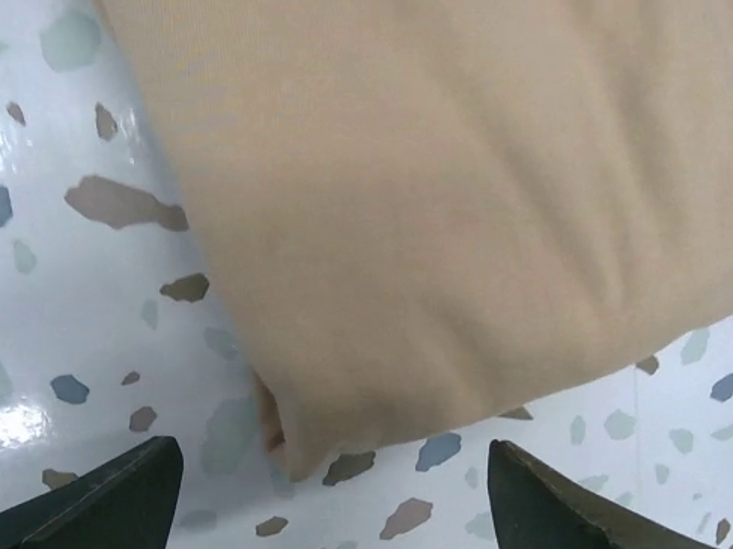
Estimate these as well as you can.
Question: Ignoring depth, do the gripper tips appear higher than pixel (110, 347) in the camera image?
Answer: no

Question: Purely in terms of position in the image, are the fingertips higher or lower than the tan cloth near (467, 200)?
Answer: lower

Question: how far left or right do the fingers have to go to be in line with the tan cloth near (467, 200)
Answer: right: 3.5 centimeters

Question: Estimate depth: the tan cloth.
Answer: approx. 15.4 centimeters

